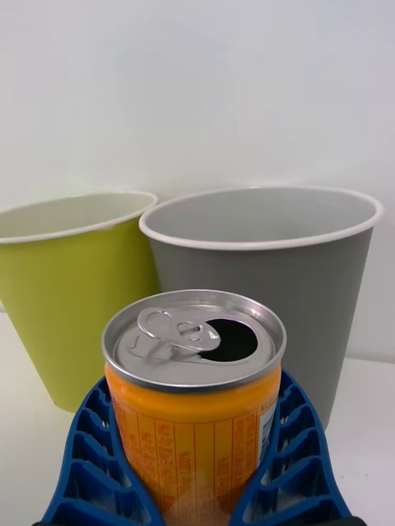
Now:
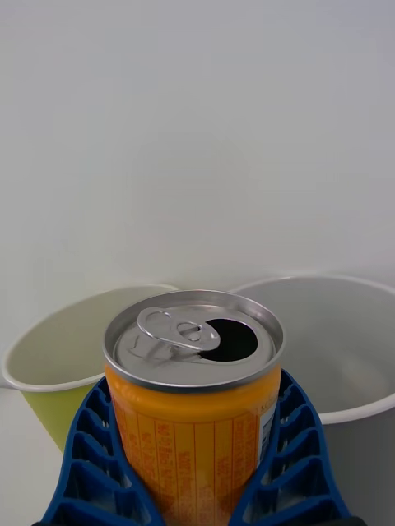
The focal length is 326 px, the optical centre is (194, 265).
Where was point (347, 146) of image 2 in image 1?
[324, 53]
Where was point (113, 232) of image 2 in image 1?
[89, 133]
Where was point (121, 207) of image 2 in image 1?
[99, 106]
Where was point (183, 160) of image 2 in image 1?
[166, 58]
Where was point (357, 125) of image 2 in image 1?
[336, 30]
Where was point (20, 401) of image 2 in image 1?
out of view
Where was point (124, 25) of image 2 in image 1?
out of view
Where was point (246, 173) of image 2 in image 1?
[226, 76]
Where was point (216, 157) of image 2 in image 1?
[198, 57]
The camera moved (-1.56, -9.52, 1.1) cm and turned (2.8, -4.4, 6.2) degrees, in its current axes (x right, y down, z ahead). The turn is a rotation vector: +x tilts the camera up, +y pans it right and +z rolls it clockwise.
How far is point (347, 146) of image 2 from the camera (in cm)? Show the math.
Match in image 1: (324, 53)
Lens distortion: too large to triangulate
Depth ≈ 30.3 cm
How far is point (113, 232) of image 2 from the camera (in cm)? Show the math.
Match in image 1: (89, 133)
Lens distortion: small
Corrected for the turn = (89, 133) rotated by (-2.8, 4.4, -6.2) degrees = (105, 164)
Shift in y = 164 - 232 = -68 px
Pixels from centre = 164 - 265 = -101 px
Depth = (focal length * move down - pixels from centre * move ahead) / shift = (326 * (-9.52) - (-101) * 1.1) / (-68) = (-3103.52 - (-111.1)) / (-68) = -2992.42 / (-68) = 44.0 cm
